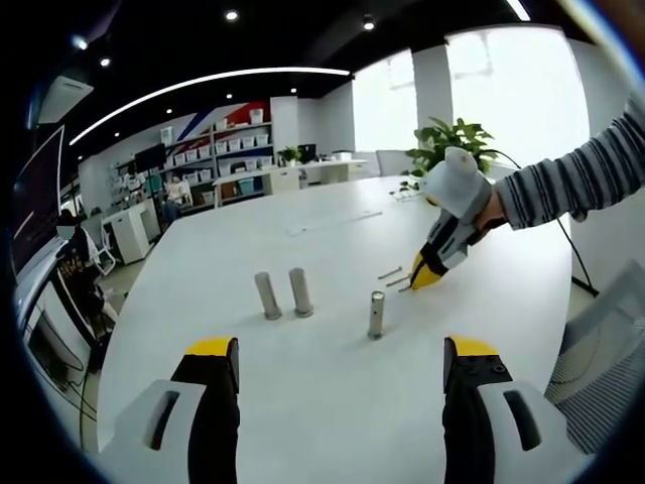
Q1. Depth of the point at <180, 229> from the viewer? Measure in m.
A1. Around 0.687 metres.

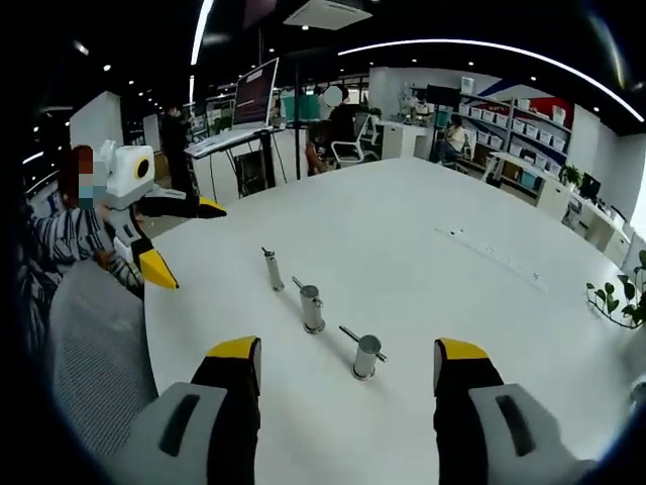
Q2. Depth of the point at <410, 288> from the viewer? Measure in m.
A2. Around 0.297 metres.

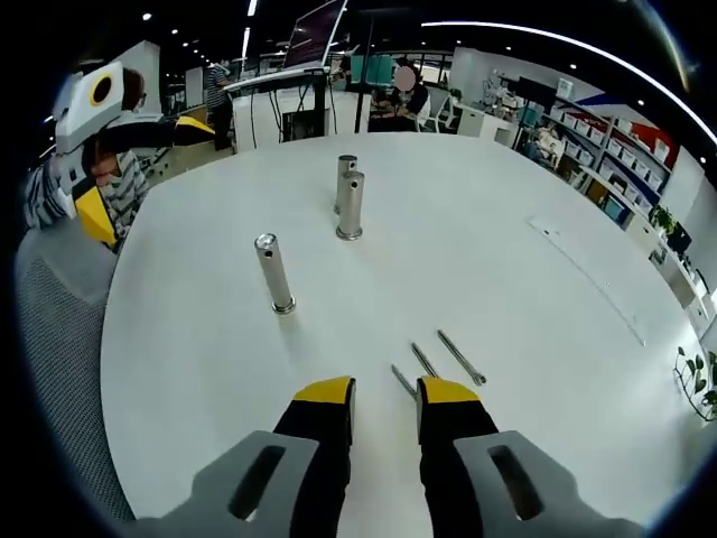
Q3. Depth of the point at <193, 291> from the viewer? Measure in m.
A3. Around 0.162 metres.

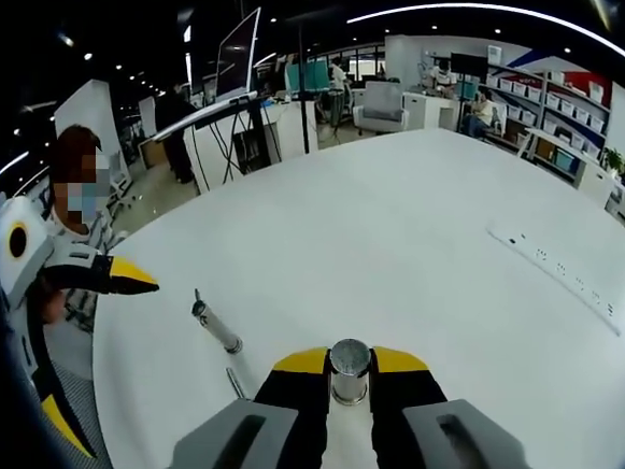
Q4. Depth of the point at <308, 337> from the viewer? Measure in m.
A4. Around 0.181 metres.

